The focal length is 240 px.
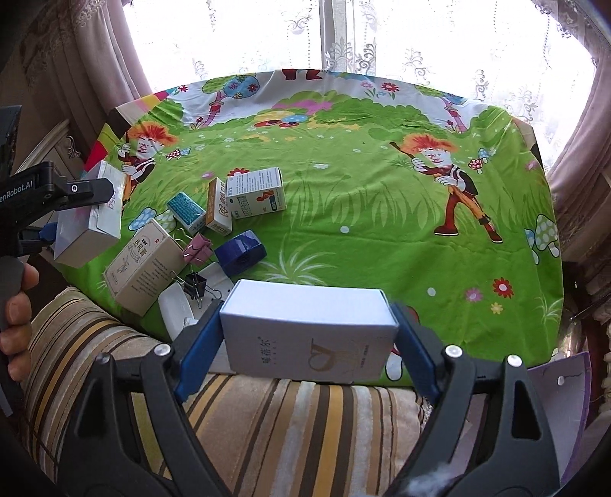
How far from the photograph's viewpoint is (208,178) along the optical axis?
1.133ft

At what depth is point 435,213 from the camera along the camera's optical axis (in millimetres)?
279

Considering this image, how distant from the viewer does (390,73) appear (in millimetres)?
494

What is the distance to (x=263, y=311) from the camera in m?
0.10

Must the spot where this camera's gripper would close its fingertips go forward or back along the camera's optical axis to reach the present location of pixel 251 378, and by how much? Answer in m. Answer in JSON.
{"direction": "forward", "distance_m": 0.026}

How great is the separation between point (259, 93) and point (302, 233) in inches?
18.18

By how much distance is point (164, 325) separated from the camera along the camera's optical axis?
209 millimetres

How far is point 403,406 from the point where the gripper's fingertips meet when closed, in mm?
124

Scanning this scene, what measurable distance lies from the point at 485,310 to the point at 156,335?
0.36 metres

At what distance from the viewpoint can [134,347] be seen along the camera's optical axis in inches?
6.03

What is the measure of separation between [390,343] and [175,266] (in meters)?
0.23

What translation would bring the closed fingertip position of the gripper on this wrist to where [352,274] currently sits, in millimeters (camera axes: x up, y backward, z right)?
(-1, -108, 44)

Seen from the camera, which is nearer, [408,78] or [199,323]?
[199,323]

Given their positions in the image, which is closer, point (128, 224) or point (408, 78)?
point (128, 224)

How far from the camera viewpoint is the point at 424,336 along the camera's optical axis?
7.9 cm

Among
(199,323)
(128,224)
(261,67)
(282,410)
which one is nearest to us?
(199,323)

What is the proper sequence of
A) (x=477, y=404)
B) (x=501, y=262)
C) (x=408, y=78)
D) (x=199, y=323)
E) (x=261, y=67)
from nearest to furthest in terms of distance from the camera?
(x=199, y=323) < (x=477, y=404) < (x=501, y=262) < (x=408, y=78) < (x=261, y=67)

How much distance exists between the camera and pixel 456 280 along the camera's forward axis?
0.22m

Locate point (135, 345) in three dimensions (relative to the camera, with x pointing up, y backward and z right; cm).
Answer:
(-10.0, -15.6, -16.1)

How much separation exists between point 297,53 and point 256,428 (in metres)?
0.79

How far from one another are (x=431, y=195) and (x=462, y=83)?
0.48m

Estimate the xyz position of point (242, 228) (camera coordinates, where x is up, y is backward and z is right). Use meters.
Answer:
(0.011, -0.281, -0.082)

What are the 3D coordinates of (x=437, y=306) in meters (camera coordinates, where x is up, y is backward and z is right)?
(-0.071, -0.208, 0.132)

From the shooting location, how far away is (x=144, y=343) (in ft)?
0.54

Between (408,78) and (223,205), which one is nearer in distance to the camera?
(223,205)

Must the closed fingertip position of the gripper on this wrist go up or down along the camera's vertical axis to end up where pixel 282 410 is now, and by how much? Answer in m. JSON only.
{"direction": "down", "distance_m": 0.079}

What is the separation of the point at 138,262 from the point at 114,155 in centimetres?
34.5
